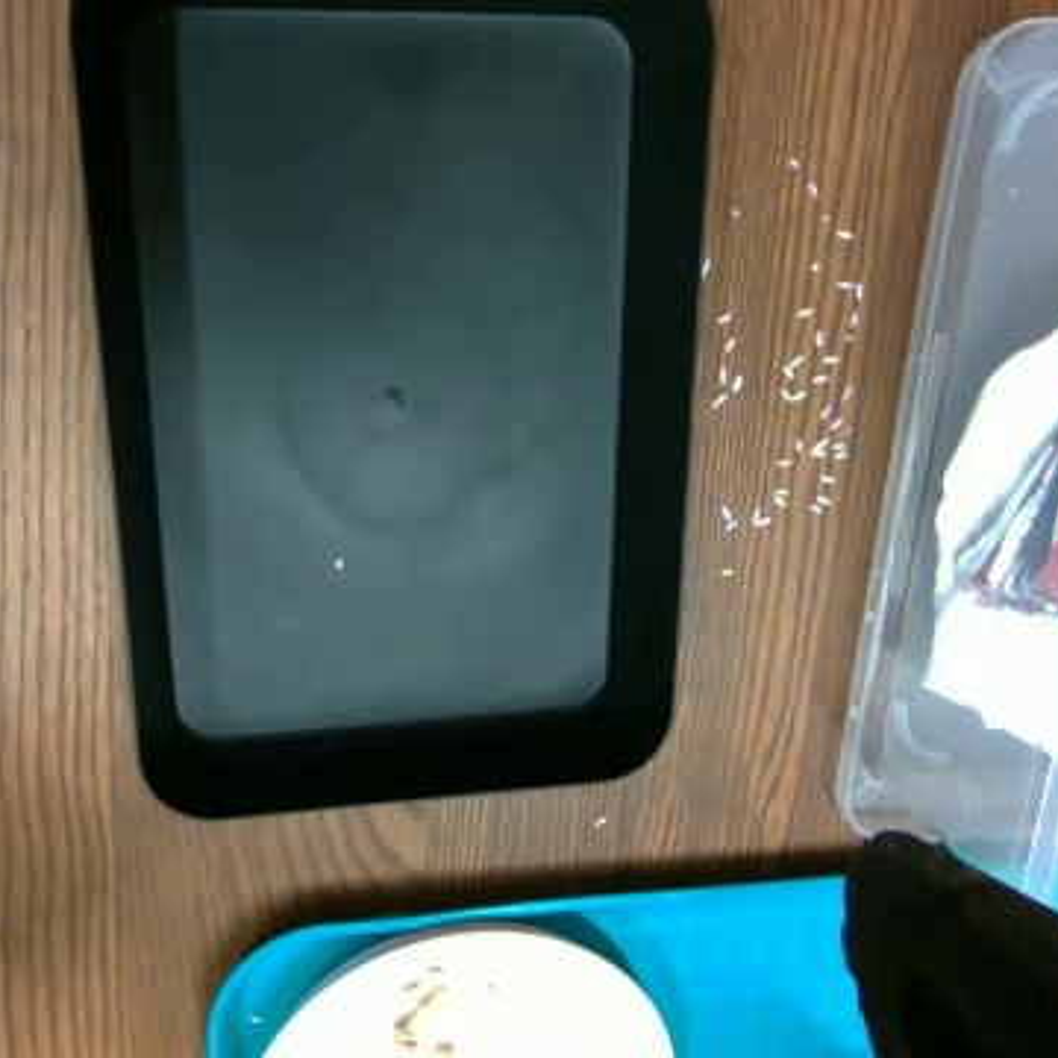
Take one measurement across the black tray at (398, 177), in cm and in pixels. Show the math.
Actual span ≈ 20.6 cm
Edges: (110, 408), (689, 408)
Span in the image = 689 - 110 = 579 px
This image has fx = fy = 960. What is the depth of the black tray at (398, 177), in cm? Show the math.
Depth = focal length × actual span / span in the image = 960 × 20.6 / 579 = 34.2 cm
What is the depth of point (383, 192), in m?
0.32
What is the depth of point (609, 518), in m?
0.36
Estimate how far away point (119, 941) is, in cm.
37.3
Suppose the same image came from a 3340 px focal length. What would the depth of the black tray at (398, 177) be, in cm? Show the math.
Depth = focal length × actual span / span in the image = 3340 × 20.6 / 579 = 118.8 cm
